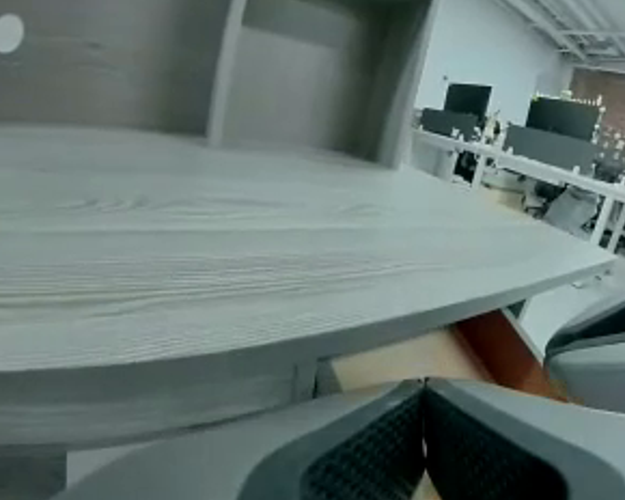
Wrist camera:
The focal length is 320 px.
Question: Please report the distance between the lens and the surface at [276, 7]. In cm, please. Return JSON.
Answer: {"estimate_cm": 42.3}

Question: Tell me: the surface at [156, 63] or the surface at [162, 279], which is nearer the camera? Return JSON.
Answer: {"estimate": "surface at [162, 279]"}

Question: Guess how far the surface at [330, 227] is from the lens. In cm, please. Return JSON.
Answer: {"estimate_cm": 20.1}

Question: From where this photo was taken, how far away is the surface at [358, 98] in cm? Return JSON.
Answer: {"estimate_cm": 52.0}

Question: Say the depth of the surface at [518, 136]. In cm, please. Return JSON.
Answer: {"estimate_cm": 211.8}

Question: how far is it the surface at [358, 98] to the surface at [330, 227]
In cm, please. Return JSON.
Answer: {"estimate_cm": 40.7}

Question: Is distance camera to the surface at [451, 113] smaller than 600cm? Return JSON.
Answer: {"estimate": true}

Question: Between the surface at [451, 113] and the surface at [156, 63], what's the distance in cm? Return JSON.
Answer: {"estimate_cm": 298.7}

